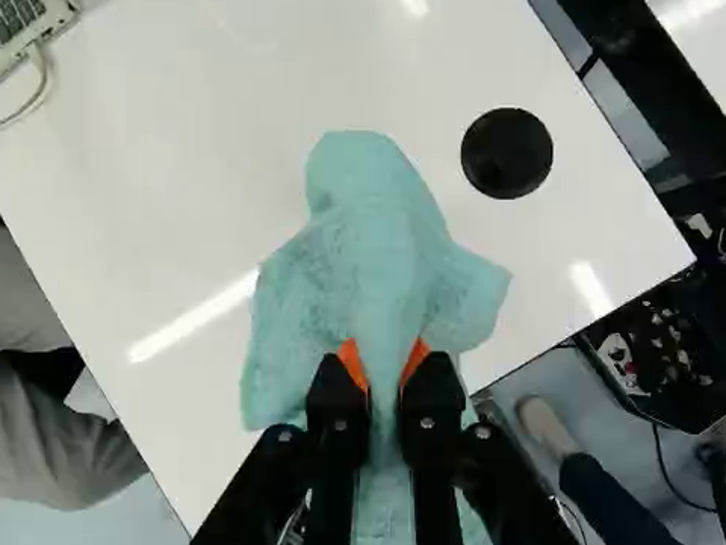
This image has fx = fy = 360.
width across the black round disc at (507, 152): 88mm
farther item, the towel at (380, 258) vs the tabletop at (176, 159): the tabletop
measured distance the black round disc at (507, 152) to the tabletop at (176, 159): 339mm
